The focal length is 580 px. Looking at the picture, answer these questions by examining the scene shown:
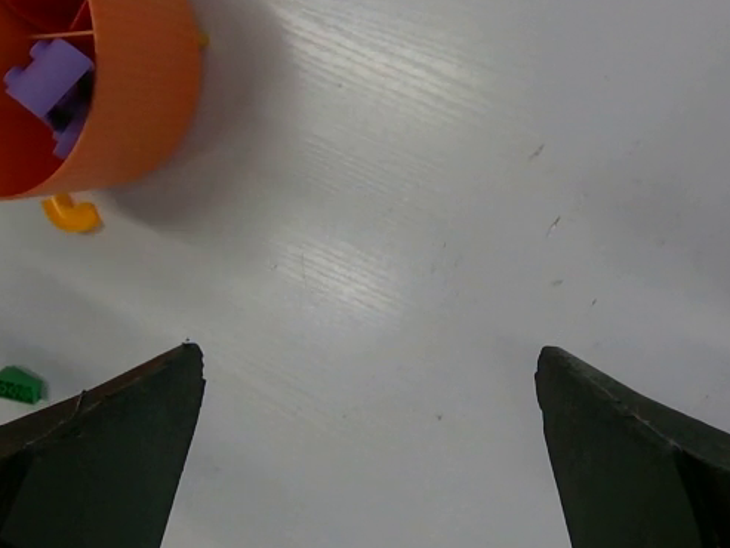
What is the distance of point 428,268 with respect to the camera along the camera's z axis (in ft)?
1.027

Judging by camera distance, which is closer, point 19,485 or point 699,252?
point 19,485

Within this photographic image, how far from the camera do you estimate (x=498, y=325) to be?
0.304 metres

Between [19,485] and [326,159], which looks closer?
[19,485]

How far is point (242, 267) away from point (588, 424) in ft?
0.904

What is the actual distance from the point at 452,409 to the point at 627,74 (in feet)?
0.625

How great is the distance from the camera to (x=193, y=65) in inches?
12.79

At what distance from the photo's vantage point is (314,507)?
0.365 metres

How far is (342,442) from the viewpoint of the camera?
350 millimetres

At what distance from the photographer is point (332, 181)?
1.068 feet

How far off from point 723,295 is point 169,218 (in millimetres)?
311

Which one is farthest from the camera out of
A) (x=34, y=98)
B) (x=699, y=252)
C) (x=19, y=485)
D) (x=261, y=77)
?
(x=261, y=77)

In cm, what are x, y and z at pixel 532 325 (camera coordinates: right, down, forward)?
(8.6, 2.6, 29.8)

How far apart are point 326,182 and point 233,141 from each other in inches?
2.52

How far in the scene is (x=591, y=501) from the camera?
0.348 feet

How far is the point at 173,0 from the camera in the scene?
1.015ft

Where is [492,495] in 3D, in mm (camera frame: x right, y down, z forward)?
(71, 124, 321)

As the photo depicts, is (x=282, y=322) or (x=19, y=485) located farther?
(x=282, y=322)

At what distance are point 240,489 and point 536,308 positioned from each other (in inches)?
9.00

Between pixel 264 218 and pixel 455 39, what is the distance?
0.474 feet

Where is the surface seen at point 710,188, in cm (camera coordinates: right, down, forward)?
(15.7, -3.9, 25.9)

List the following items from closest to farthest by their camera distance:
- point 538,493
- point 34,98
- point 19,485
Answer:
point 19,485, point 34,98, point 538,493

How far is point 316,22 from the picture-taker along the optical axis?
1.031ft
